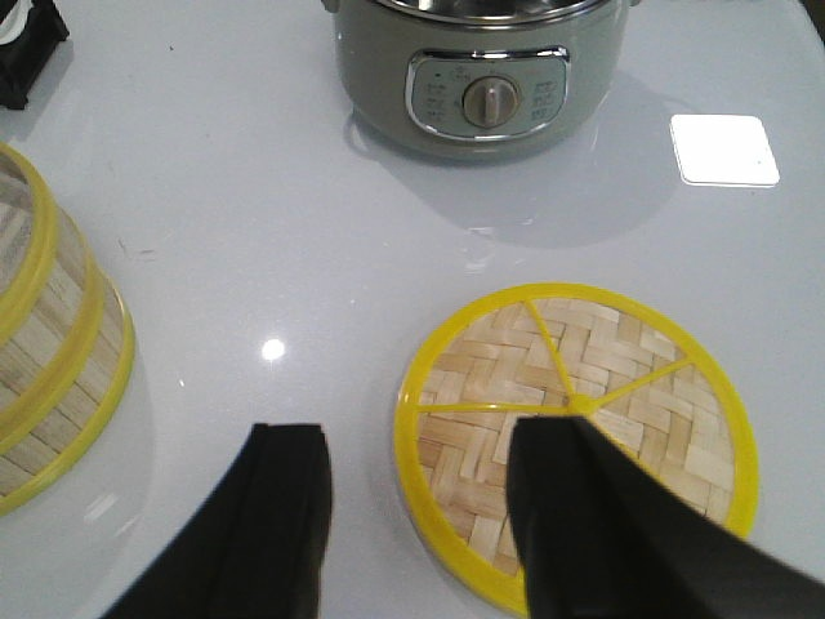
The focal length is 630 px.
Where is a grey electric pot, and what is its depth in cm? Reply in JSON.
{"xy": [456, 78], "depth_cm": 45.7}
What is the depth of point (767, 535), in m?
0.379
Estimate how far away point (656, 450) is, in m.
0.374
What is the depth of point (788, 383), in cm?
43.5
